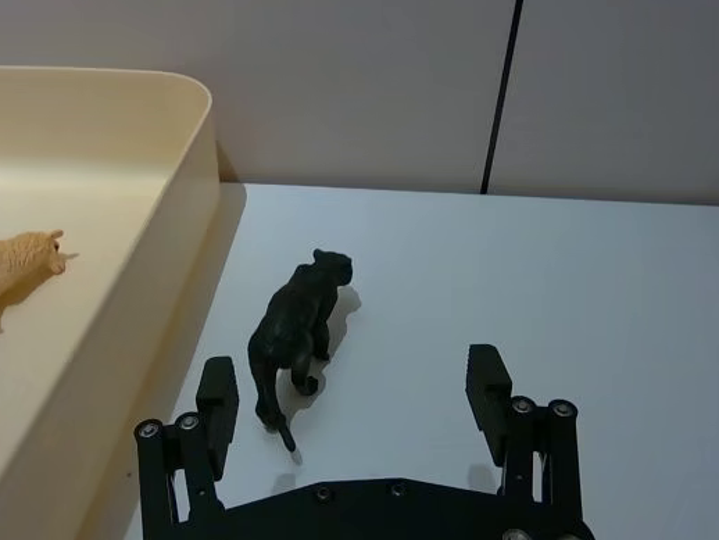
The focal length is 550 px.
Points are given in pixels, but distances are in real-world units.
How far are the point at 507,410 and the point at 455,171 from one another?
0.870 feet

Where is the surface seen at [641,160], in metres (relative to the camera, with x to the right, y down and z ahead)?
(0.198, -0.077, 0.383)

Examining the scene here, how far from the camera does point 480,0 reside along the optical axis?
317mm

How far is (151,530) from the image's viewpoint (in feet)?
0.412

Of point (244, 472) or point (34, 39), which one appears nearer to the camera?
point (244, 472)

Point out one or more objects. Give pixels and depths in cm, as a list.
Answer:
- tub wall (195, 181): 30.3 cm
- black animal toy (294, 326): 24.6 cm

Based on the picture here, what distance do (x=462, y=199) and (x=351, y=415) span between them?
0.607 ft

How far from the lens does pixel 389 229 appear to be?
14.38 inches

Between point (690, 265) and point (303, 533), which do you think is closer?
point (303, 533)

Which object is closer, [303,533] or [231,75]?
[303,533]

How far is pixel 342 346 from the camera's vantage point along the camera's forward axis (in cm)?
30.0

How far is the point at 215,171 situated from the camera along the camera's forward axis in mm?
347

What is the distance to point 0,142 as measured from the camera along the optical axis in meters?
0.377

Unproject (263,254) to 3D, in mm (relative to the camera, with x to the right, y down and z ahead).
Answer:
(-61, -10, 345)

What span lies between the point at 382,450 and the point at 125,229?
0.224m

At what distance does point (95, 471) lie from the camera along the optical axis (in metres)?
0.222

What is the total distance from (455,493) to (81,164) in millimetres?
369

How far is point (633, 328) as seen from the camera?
0.315 metres
